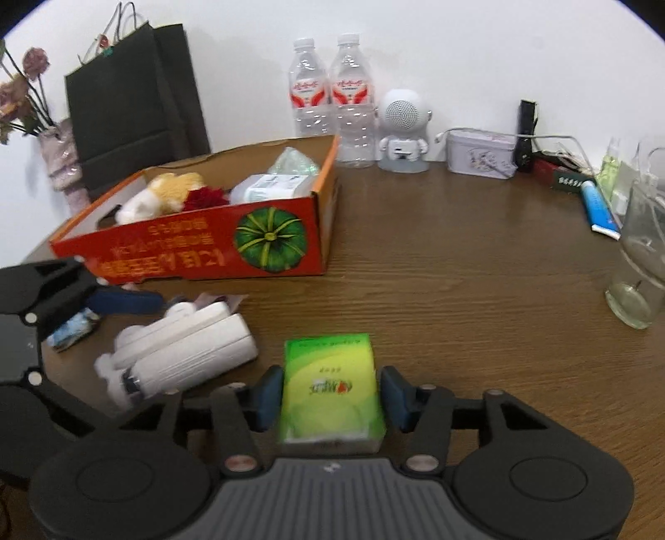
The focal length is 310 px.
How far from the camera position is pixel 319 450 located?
0.368 ft

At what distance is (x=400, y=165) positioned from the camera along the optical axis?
0.440m

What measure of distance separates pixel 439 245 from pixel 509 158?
0.879 ft

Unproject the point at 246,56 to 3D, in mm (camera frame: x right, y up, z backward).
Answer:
(-149, 408, -387)

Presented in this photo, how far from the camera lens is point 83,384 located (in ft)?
0.589

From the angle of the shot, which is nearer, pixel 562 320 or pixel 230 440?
pixel 230 440

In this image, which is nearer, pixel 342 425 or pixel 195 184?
pixel 342 425

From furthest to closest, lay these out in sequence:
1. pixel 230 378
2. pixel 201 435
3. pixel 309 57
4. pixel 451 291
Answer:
pixel 309 57
pixel 451 291
pixel 230 378
pixel 201 435

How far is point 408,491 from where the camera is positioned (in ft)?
0.155

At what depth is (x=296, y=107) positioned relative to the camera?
408 mm

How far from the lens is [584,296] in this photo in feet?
0.667

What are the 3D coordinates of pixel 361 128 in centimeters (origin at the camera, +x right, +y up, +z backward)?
(4.2, 26.2, -42.5)

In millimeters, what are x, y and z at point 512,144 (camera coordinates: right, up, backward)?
(275, 237, -377)

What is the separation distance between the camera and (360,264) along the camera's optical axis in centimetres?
26.0

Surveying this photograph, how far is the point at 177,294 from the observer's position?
253mm

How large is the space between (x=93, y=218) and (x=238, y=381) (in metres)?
0.335

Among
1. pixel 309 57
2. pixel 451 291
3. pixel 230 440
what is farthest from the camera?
pixel 309 57

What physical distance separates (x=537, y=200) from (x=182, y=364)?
455mm

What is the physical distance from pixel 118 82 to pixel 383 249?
0.506 meters

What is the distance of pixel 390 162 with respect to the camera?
1.468ft

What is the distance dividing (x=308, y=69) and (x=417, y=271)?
14.25 inches

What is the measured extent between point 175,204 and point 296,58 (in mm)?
287

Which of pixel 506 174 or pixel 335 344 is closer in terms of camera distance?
pixel 335 344
